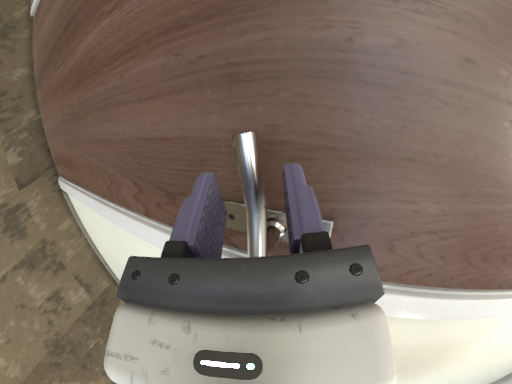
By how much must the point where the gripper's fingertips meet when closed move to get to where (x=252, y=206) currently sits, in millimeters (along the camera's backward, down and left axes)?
(-8, 10, 0)

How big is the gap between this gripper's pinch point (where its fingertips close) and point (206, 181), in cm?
3.1

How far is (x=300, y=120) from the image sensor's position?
0.159 m

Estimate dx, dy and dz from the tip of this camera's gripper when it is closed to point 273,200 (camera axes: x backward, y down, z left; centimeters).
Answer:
(-8.0, 0.9, -2.0)

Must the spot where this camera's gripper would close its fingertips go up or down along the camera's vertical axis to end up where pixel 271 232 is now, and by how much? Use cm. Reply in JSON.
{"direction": "down", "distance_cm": 4.1}

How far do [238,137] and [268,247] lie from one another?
110mm

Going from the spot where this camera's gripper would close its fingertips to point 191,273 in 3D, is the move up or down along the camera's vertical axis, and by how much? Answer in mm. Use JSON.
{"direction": "down", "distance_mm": 28}

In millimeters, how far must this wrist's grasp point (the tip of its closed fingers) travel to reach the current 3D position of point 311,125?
76

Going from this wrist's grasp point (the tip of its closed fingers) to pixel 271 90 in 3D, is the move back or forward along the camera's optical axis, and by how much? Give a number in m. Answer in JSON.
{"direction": "forward", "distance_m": 0.024}

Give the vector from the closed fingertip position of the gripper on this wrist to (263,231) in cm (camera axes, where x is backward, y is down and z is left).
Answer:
(-2.0, 3.0, -0.8)

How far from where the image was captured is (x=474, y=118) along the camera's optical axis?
89 millimetres

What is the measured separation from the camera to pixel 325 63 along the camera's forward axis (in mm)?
127

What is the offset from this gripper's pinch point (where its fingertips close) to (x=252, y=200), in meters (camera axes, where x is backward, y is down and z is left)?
(-0.006, 0.006, 0.000)

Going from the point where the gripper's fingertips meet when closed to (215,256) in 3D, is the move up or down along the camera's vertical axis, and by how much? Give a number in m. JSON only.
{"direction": "down", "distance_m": 0.036}

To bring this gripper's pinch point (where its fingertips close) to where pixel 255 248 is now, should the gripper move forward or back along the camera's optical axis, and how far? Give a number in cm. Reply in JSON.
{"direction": "forward", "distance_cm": 2.9}

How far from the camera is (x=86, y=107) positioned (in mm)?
281

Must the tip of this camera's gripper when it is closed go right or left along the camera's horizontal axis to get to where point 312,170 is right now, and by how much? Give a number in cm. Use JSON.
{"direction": "right", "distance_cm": 5.3}

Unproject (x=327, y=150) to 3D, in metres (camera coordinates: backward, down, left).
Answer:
(-0.162, -0.035, -0.060)
